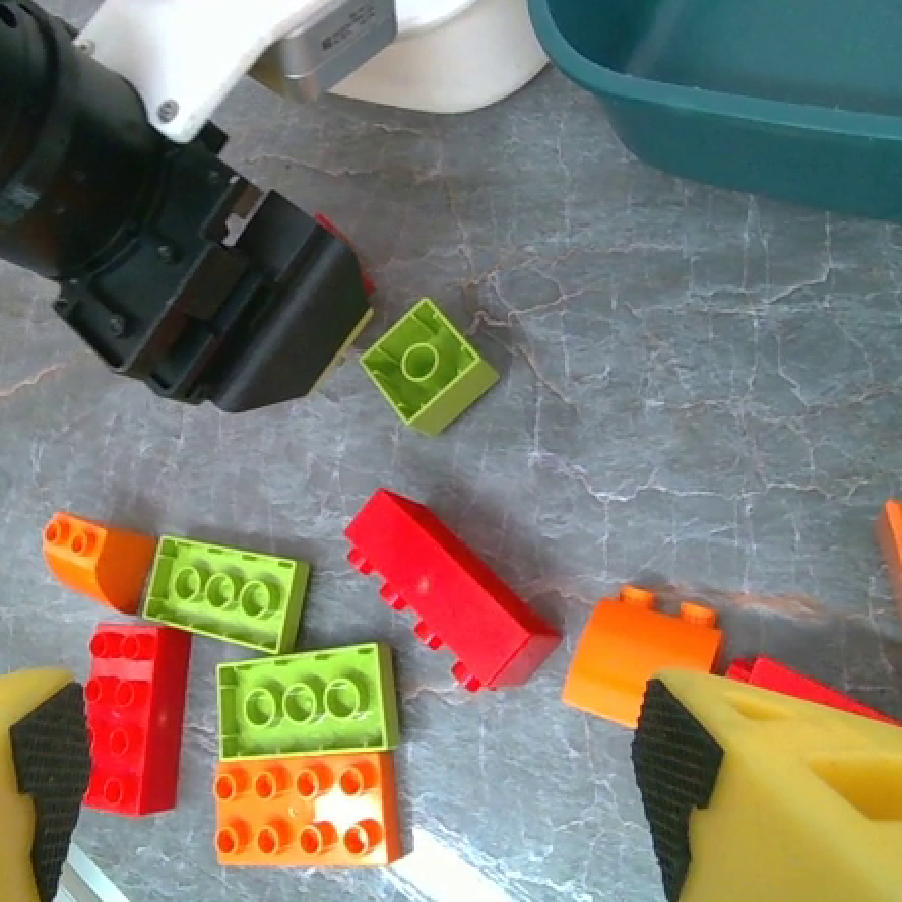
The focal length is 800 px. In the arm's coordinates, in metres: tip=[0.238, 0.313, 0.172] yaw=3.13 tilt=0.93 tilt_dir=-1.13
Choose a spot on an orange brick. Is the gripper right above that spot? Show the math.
Orange brick: at (293, 811)
Where the gripper would land: (615, 699)
Offset right in the image ≈ -0.109 m
Offset up in the image ≈ -0.033 m
Image right, in the arm's axes = (cos(yaw), sin(yaw)) = (cos(3.13), sin(3.13)) = (-1.000, 0.012)
Image up, in the arm's axes = (-sin(yaw), cos(yaw)) = (-0.012, -1.000)
Move = offset right × image right + offset up × image up = -0.109 × (-1.000, 0.012) + (-0.033) × (-0.012, -1.000) = (0.109, 0.032) m
New position = tip + move = (0.238, 0.313) + (0.109, 0.032) = (0.347, 0.345) m
Length of the move = √(0.109² + 0.032²) = 0.114 m
Lined up (within 0.02 m)? 0.114 ≥ 0.02, so no
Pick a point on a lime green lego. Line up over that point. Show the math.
Lime green lego: at (423, 364)
Where the gripper would land: (615, 699)
Offset right in the image ≈ -0.054 m
Offset up in the image ≈ 0.104 m
Image right, in the arm's axes = (cos(yaw), sin(yaw)) = (cos(3.13), sin(3.13)) = (-1.000, 0.012)
Image up, in the arm's axes = (-sin(yaw), cos(yaw)) = (-0.012, -1.000)
Move = offset right × image right + offset up × image up = -0.054 × (-1.000, 0.012) + 0.104 × (-0.012, -1.000) = (0.053, -0.105) m
New position = tip + move = (0.238, 0.313) + (0.053, -0.105) = (0.291, 0.208) m
Length of the move = √(0.053² + (-0.105)²) = 0.118 m
Lined up already (within 0.02 m)? 0.118 ≥ 0.02, so no
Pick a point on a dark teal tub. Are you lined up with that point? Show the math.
Dark teal tub: at (793, 63)
Where the gripper would land: (615, 699)
Offset right in the image ≈ 0.069 m
Offset up in the image ≈ 0.185 m
Image right, in the arm's axes = (cos(yaw), sin(yaw)) = (cos(3.13), sin(3.13)) = (-1.000, 0.012)
Image up, in the arm's axes = (-sin(yaw), cos(yaw)) = (-0.012, -1.000)
Move = offset right × image right + offset up × image up = 0.069 × (-1.000, 0.012) + 0.185 × (-0.012, -1.000) = (-0.071, -0.184) m
New position = tip + move = (0.238, 0.313) + (-0.071, -0.184) = (0.167, 0.129) m
Length of the move = √((-0.071)² + (-0.184)²) = 0.197 m
Lined up (within 0.02 m)? 0.197 ≥ 0.02, so no
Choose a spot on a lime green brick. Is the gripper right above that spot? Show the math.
Lime green brick: at (220, 592)
Where the gripper would land: (615, 699)
Offset right in the image ≈ -0.142 m
Offset up in the image ≈ 0.036 m
Image right, in the arm's axes = (cos(yaw), sin(yaw)) = (cos(3.13), sin(3.13)) = (-1.000, 0.012)
Image up, in the arm's axes = (-sin(yaw), cos(yaw)) = (-0.012, -1.000)
Move = offset right × image right + offset up × image up = -0.142 × (-1.000, 0.012) + 0.036 × (-0.012, -1.000) = (0.142, -0.038) m
New position = tip + move = (0.238, 0.313) + (0.142, -0.038) = (0.380, 0.275) m
Length of the move = √(0.142² + (-0.038)²) = 0.147 m
Lined up (within 0.02 m)? 0.147 ≥ 0.02, so no
